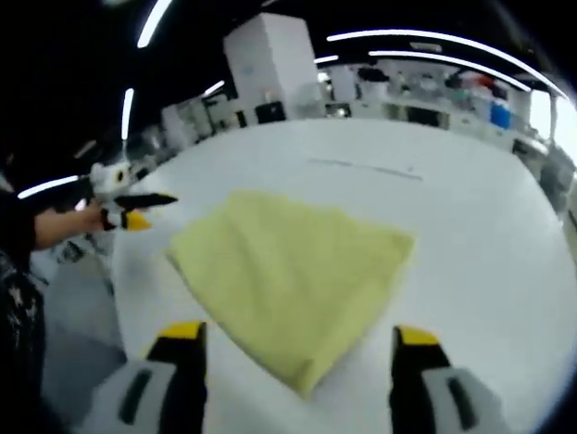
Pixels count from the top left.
Could you check which is nearer to the camera, the strip near (397, 172) or point (307, 366)?
a) point (307, 366)
b) the strip near (397, 172)
-> a
For this image, determine the depth of point (304, 90).
a) 180 in
b) 99 in
c) 55 in
-> b
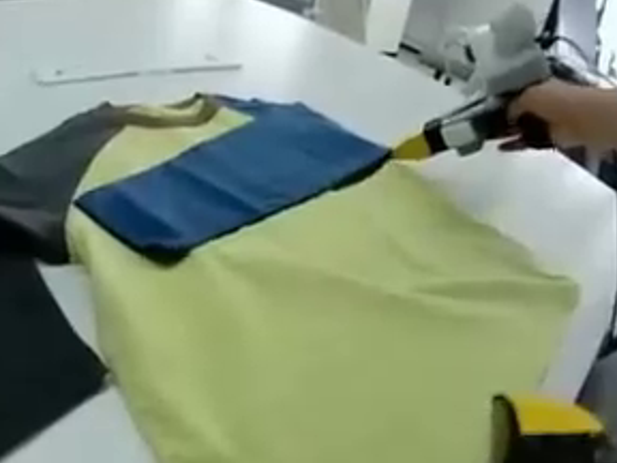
Could you check which is nearer to the camera, the thin pale strip near (138, 69) or point (245, 350)?
a) point (245, 350)
b) the thin pale strip near (138, 69)
-> a
For this image, determine the depth of point (202, 37).
a) 29 in
b) 18 in
-> a
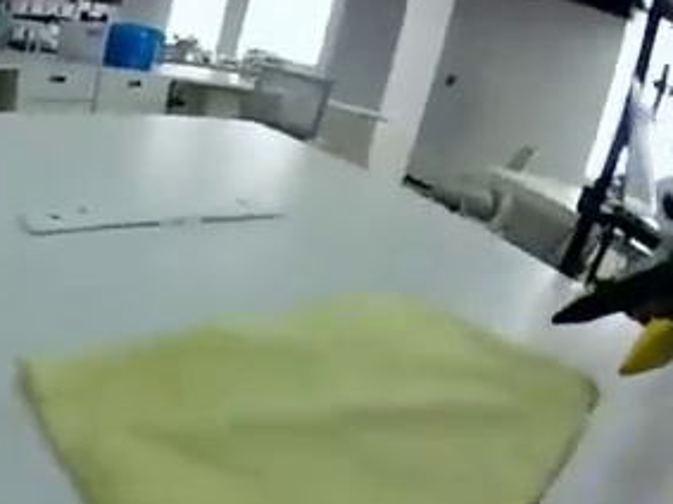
Could you check which is nearer to the camera, point (512, 345) or the yellow garment near (324, 450)?
a) the yellow garment near (324, 450)
b) point (512, 345)
-> a
For this image, determine the depth of the flat white strip near (148, 212).
a) 13 in
b) 19 in
-> b
